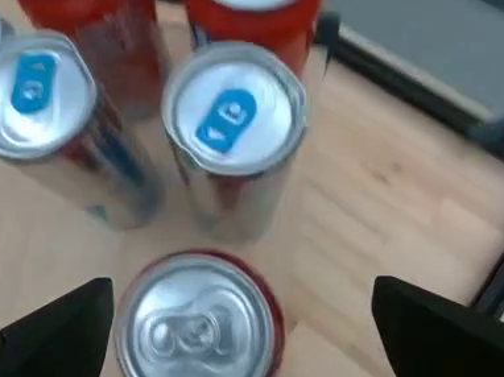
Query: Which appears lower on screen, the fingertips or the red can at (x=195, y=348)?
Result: the red can at (x=195, y=348)
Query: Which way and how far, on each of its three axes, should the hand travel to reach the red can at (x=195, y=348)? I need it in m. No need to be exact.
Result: left: 0.01m, down: 0.04m, forward: 0.02m
